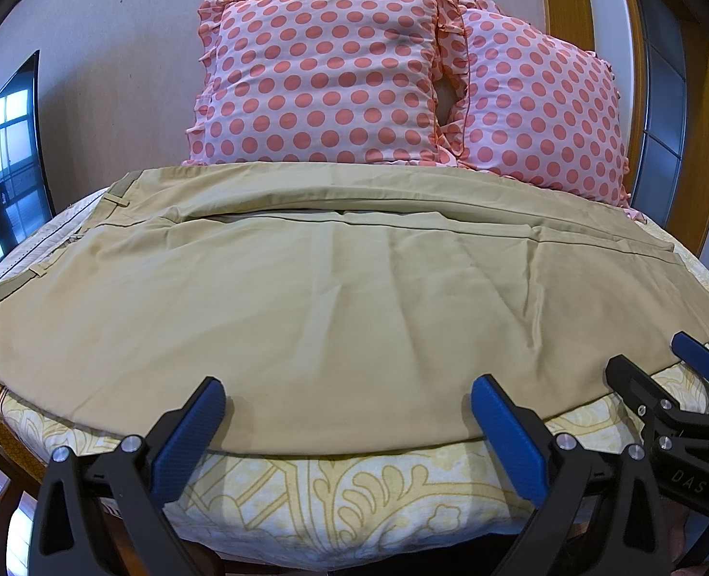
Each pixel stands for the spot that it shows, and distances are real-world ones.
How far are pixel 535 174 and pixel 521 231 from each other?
275 mm

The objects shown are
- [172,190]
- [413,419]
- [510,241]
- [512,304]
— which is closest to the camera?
[413,419]

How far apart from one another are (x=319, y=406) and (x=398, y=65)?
20.14 inches

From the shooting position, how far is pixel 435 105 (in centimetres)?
45.0

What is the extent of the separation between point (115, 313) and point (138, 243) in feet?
0.326

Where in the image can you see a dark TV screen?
(8, 163)

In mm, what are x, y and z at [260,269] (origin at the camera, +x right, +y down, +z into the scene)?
(-63, -13, 192)

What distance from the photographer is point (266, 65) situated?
0.387 meters

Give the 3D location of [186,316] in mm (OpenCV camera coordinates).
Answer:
(-96, 16, 150)

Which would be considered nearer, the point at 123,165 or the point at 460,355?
the point at 460,355

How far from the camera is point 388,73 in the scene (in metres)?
0.397

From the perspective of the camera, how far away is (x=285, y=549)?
0.229 ft

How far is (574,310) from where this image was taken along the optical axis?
158mm

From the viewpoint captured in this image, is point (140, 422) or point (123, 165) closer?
point (140, 422)

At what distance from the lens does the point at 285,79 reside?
393mm

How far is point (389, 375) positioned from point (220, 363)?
7.6cm

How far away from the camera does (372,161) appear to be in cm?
44.5

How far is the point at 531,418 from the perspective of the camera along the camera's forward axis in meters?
0.074
